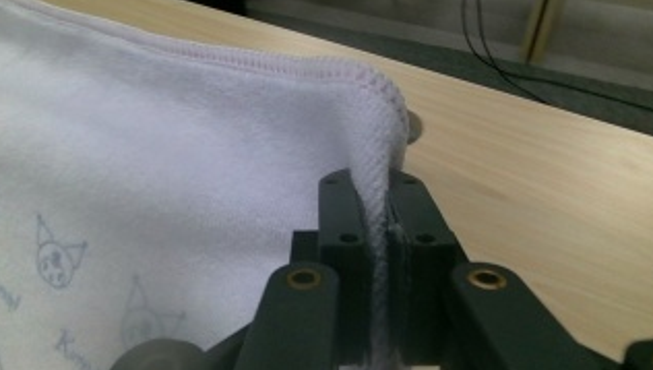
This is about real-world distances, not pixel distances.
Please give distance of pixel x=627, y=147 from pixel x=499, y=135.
Measured in 3D, the distance from pixel x=627, y=147 to pixel x=499, y=135 is 9.5 cm.
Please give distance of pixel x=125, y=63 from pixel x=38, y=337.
Measured in 3D, the distance from pixel x=125, y=63 to pixel x=38, y=337 is 10.8 cm.
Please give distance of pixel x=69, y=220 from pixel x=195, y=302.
Measured in 3D, the distance from pixel x=69, y=220 to pixel x=195, y=302 is 6.7 cm.
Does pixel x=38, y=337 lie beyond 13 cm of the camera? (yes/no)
yes
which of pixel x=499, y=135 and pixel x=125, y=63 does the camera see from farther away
Between pixel x=499, y=135 and pixel x=125, y=63, the one lying at greater depth is pixel x=499, y=135.
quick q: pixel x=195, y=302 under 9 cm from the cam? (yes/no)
no
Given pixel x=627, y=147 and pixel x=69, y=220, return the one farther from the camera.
In this photo, of pixel x=627, y=147 and pixel x=69, y=220, the more distant one is pixel x=627, y=147.
